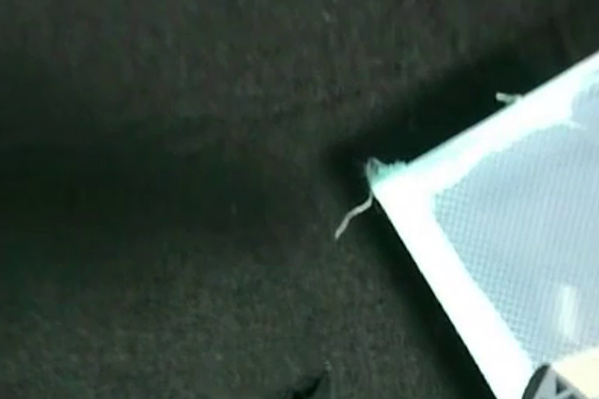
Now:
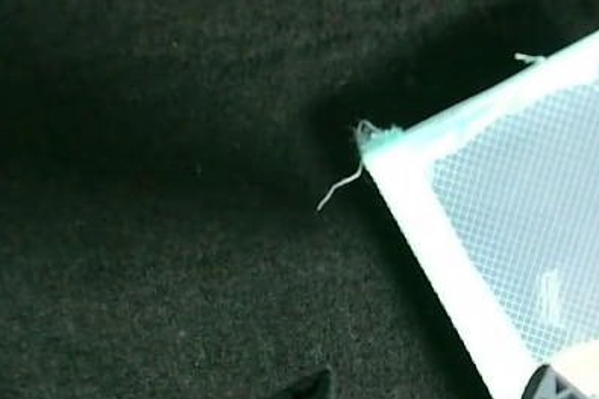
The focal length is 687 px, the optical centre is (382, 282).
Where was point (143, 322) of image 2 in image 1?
[185, 348]
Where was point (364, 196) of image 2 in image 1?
[376, 225]
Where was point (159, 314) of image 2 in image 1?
[199, 341]
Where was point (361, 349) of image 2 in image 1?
[378, 366]
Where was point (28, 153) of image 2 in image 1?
[88, 202]
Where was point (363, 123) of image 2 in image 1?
[371, 160]
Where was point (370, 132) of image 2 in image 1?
[378, 168]
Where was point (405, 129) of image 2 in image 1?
[407, 162]
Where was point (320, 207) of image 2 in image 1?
[337, 235]
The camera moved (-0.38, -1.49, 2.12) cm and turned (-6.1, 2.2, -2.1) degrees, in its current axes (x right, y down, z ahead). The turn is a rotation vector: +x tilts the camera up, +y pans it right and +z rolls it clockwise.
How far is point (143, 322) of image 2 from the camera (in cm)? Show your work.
In image 1: (185, 348)
Lens distortion: small
Corrected for the turn = (185, 348) rotated by (6.1, -2.2, 2.1) degrees = (156, 267)
Shift in y = 267 − 322 = -55 px
Pixels from centre = 267 − 282 = -15 px
Depth = (focal length × move down − pixels from centre × move ahead) / shift = (687 × (-1.49) − (-15) × 2.12) / (-55) = (-1023.63 − (-31.8)) / (-55) = -991.83 / (-55) = 18.0 cm
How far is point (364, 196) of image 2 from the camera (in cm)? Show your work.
In image 1: (376, 225)
Lens distortion: small
Corrected for the turn = (376, 225) rotated by (6.1, -2.2, 2.1) degrees = (353, 150)
Shift in y = 150 − 196 = -46 px
Pixels from centre = 150 − 282 = -132 px
Depth = (focal length × move down − pixels from centre × move ahead) / shift = (687 × (-1.49) − (-132) × 2.12) / (-46) = (-1023.63 − (-279.84)) / (-46) = -743.79 / (-46) = 16.2 cm
